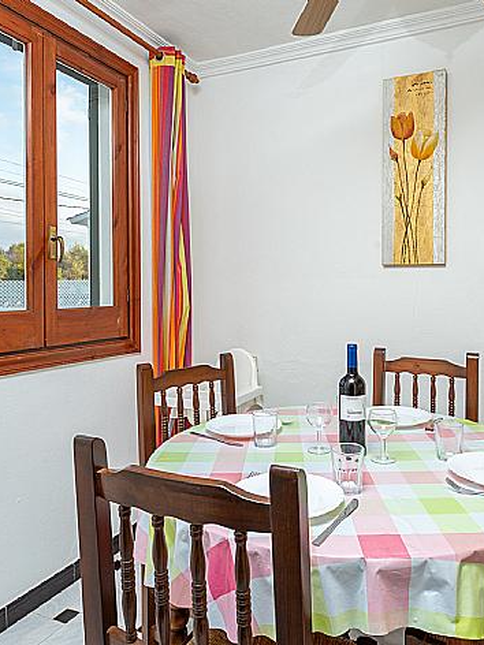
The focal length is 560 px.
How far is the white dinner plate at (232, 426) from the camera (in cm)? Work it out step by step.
Edge pixels: (204, 426), (253, 426)
True size parallel to the image plane ≈ 15.8 cm
Size in the image = 253 − 204 = 49 px
Distance from the camera = focal length × true size / size in the image = 560 × 15.8 / 49 = 180.6 cm
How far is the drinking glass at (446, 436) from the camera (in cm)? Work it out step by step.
Edge pixels: (446, 416), (446, 461)
True size parallel to the image plane ≈ 12.3 cm
Size in the image = 461 − 416 = 45 px
Distance from the camera = focal length × true size / size in the image = 560 × 12.3 / 45 = 153.1 cm
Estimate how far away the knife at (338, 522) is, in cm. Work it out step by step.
Edge pixels: (358, 499), (313, 545)
True size parallel to the image plane ≈ 12.9 cm
Size in the image = √((358 − 313)² + (545 − 499)²) = 64 px
Distance from the camera = focal length × true size / size in the image = 560 × 12.9 / 64 = 112.9 cm
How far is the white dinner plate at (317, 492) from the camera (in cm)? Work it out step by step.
Edge pixels: (235, 485), (344, 501)
True size parallel to the image plane ≈ 24.5 cm
Size in the image = √((344 − 235)² + (501 − 485)²) = 110 px
Distance from the camera = focal length × true size / size in the image = 560 × 24.5 / 110 = 124.7 cm
